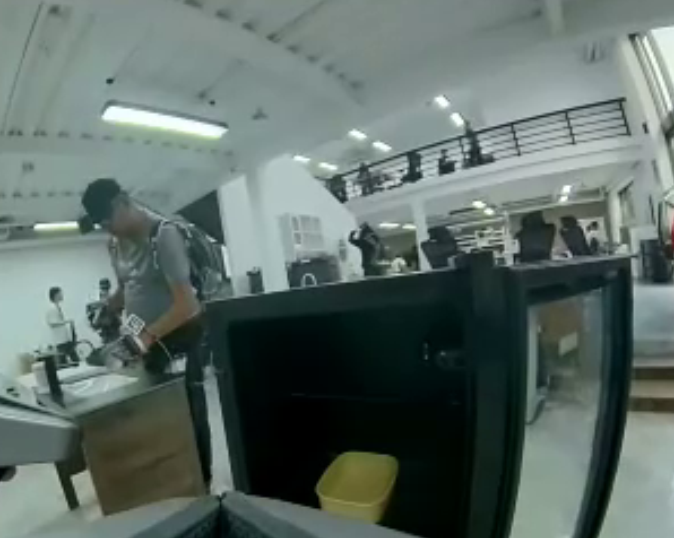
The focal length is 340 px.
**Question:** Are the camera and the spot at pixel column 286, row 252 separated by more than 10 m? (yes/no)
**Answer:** No

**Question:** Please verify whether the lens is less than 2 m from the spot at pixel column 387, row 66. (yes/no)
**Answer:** No

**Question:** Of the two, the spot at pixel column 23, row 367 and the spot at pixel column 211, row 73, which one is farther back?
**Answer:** The spot at pixel column 23, row 367

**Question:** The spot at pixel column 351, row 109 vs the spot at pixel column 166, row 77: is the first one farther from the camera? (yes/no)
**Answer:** Yes

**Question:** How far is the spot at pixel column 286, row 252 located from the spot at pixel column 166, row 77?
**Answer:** 2.60 m

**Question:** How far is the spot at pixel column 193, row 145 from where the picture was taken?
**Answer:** 3.76 m

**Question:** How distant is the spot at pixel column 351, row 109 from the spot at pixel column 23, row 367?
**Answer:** 5.80 m

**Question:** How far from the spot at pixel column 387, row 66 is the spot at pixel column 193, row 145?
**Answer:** 2.26 m

